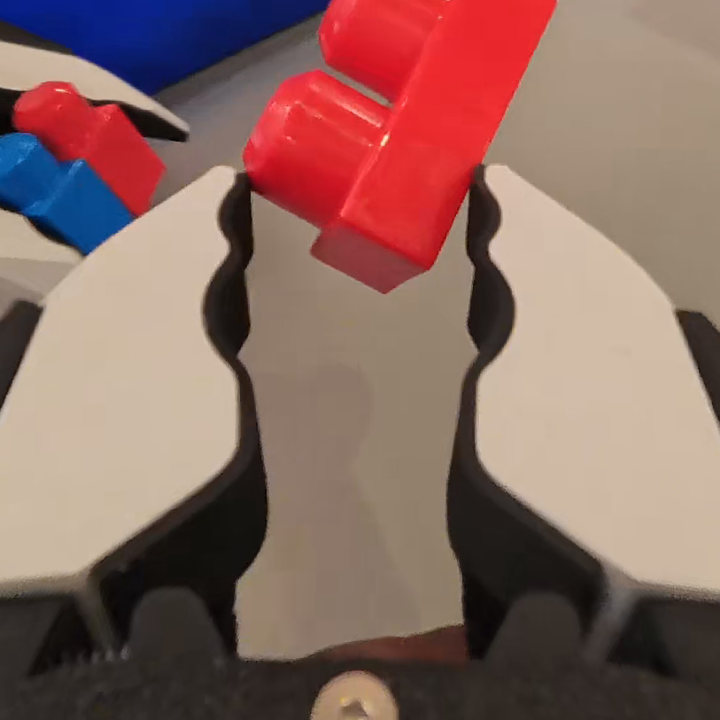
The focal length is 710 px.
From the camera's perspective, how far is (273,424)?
10.83 inches

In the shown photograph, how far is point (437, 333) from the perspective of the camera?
28.2 cm

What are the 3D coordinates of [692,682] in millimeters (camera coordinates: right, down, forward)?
(26, 24, 61)

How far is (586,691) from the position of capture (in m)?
0.056

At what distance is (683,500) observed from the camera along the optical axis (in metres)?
0.072

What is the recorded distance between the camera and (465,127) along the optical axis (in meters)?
0.124

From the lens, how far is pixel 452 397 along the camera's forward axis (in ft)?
0.872

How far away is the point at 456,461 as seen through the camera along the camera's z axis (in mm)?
78

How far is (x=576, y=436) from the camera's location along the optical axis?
3.06 inches

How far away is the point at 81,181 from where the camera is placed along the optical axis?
0.260 metres
